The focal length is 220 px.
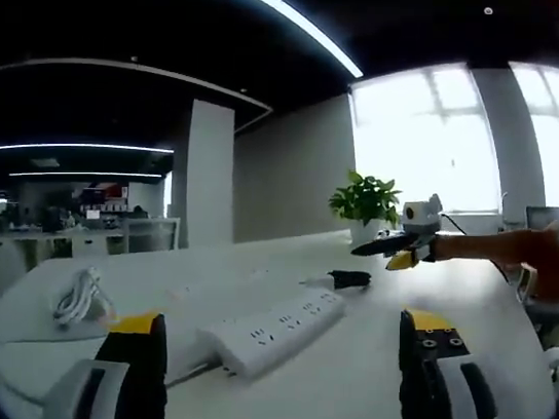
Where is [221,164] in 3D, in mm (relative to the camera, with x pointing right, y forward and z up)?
(-773, 2786, 598)

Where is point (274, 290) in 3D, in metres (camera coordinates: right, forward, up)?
(-0.009, 0.413, -0.161)

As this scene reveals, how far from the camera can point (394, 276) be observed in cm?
44.4

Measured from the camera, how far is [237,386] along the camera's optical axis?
144mm

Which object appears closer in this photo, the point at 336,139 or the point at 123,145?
the point at 336,139

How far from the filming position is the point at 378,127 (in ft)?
7.225

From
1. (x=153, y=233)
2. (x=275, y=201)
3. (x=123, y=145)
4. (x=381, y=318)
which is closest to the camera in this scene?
(x=381, y=318)

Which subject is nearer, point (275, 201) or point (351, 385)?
point (351, 385)

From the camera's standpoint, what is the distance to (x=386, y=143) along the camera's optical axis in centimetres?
215.0

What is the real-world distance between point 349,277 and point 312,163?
2.428m

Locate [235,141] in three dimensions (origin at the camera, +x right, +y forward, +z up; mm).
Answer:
(-785, 3731, 1234)

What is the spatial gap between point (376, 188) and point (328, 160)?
1.662m

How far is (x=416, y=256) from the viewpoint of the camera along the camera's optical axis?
31.4 cm

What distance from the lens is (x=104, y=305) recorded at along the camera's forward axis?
25.7 cm

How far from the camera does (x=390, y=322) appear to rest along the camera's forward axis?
0.242 meters

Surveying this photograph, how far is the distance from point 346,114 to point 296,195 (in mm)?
1244

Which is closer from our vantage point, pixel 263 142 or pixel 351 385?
pixel 351 385

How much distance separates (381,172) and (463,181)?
3.124 feet

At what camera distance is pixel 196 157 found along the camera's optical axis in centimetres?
253.7

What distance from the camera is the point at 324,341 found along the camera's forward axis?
0.727 ft

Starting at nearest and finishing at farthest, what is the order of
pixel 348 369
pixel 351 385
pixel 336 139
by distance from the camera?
pixel 351 385 < pixel 348 369 < pixel 336 139

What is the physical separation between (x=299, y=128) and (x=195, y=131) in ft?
4.551

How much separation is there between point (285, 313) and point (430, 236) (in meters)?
0.302
